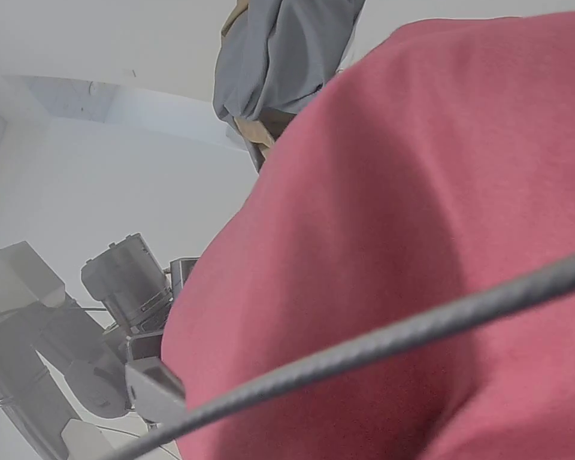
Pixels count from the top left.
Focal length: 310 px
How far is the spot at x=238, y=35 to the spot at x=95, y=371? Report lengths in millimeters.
Best guess: 461 mm.
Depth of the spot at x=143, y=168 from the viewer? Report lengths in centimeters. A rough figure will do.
That's 310 cm.
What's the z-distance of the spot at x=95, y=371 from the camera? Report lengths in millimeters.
Depth: 237 mm.
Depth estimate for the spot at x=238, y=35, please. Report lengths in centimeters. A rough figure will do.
Roughly 45 cm.
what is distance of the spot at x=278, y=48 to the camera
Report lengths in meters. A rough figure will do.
That's 0.37 m.
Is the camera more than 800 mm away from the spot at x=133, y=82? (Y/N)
Y
